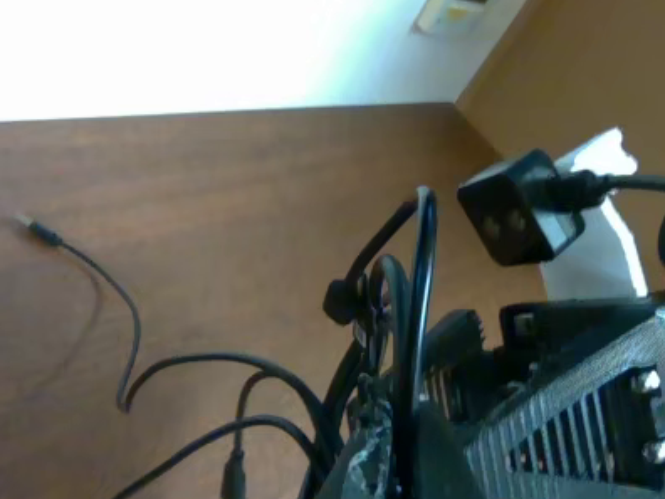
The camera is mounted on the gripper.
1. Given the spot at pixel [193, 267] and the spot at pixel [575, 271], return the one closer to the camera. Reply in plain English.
Looks like the spot at pixel [575, 271].
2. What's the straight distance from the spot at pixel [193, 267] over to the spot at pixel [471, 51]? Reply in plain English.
roughly 0.600 meters
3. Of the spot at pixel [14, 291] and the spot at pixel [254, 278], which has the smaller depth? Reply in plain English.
The spot at pixel [14, 291] is closer.
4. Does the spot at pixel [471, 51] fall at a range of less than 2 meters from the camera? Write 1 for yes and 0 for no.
1
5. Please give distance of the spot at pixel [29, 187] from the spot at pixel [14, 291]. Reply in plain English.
Straight line: 0.102 meters.
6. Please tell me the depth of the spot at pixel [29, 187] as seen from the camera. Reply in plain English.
I'd say 0.474 meters.
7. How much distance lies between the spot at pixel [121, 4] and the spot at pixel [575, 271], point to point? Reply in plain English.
It comes to 0.439 meters.
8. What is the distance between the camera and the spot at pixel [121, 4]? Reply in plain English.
About 0.479 meters from the camera.
